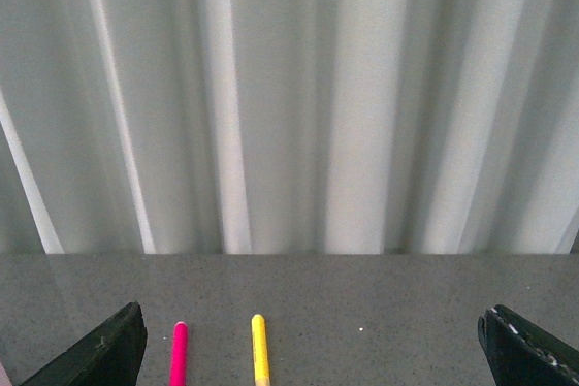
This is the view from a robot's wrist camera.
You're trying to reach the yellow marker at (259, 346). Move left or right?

left

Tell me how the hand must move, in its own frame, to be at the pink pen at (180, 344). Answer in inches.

left: 4.5in / down: 11.1in / forward: 10.2in

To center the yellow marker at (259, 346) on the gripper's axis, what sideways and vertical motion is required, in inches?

left: 1.0in / down: 11.1in

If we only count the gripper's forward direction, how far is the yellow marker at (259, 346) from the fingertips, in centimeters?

25.7cm

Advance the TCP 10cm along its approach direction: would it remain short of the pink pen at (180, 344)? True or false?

true

